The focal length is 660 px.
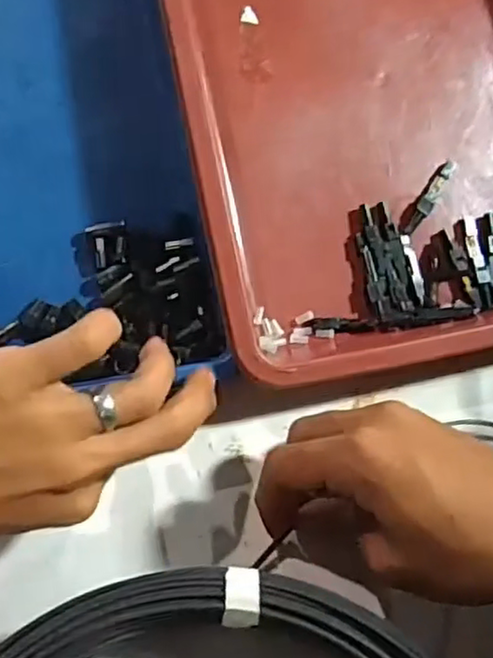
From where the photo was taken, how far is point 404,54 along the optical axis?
1.359ft

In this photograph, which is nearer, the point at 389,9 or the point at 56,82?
the point at 56,82

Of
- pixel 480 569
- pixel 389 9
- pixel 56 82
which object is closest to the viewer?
pixel 480 569

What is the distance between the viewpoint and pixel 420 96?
0.414m

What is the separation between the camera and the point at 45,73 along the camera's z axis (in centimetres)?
36.7

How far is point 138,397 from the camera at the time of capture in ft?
0.875

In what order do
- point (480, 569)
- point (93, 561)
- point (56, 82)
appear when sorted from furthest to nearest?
point (56, 82), point (93, 561), point (480, 569)

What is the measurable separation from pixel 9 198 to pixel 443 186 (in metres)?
0.260

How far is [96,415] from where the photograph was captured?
0.844ft

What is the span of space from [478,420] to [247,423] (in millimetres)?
128

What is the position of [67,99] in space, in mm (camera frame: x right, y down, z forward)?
(-102, -131, 368)

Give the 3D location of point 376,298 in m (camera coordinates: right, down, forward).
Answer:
(0.075, -0.018, 0.387)

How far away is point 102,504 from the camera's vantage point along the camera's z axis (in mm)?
329

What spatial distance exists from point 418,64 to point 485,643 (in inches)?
12.90

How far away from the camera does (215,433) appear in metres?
0.351

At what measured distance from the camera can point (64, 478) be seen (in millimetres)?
251

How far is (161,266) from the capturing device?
0.365m

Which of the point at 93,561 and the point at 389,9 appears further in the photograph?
the point at 389,9

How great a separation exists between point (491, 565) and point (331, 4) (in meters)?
0.333

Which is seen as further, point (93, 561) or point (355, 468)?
point (93, 561)

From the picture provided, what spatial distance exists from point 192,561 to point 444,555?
12.4 centimetres

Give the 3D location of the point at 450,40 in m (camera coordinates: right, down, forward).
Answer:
(0.129, -0.184, 0.421)

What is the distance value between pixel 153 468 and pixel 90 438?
0.286 feet
